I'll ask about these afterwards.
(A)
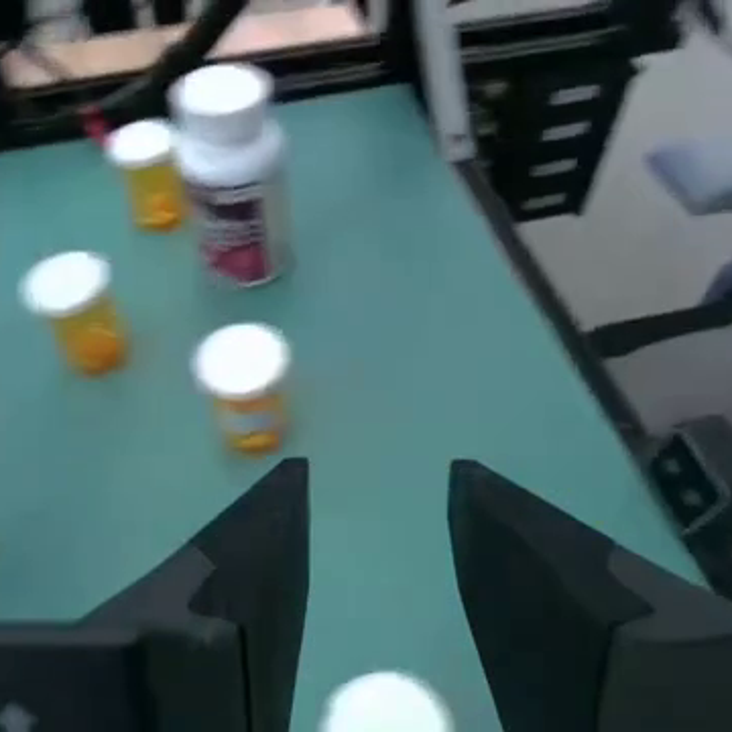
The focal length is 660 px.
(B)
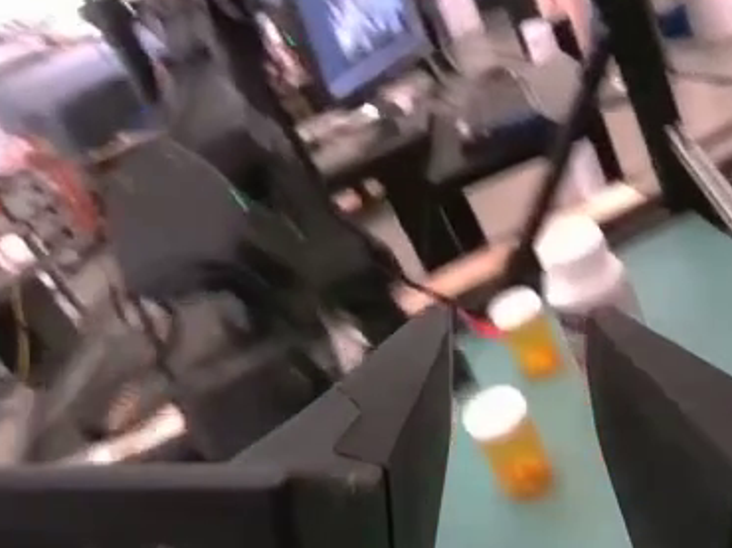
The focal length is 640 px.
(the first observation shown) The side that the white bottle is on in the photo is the left.
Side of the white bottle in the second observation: right.
